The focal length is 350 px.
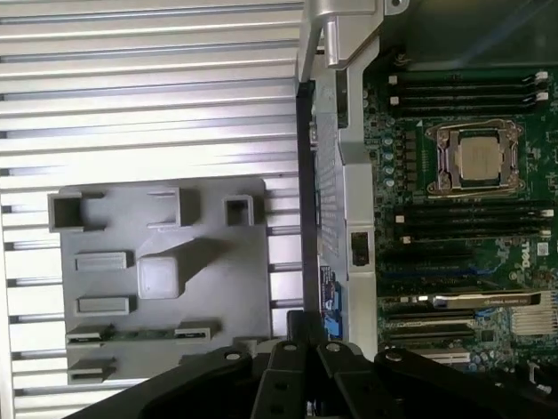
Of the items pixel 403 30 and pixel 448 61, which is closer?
pixel 403 30

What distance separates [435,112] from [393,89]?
5.1 cm

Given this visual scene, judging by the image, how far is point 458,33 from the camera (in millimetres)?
283

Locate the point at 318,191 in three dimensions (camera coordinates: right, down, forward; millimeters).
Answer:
(38, -17, 333)

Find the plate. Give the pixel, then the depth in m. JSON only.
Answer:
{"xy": [224, 290], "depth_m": 0.368}

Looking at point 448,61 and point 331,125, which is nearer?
point 331,125

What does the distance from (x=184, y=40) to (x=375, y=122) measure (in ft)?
0.729

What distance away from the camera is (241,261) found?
1.211 feet

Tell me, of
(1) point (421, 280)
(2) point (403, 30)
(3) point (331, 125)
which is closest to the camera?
(3) point (331, 125)

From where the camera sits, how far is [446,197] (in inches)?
13.94

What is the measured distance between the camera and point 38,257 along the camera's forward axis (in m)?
0.373

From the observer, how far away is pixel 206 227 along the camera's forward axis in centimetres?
36.7

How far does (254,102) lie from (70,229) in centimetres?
22.3

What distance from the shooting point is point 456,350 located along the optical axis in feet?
1.136

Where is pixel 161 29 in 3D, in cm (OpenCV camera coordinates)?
(-12.7, -19.4, 37.7)

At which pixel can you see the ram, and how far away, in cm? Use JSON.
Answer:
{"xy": [140, 333], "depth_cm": 36.4}

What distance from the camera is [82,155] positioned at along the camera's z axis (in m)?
0.375

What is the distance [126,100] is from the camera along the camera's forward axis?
1.236 ft

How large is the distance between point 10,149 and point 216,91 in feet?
0.765
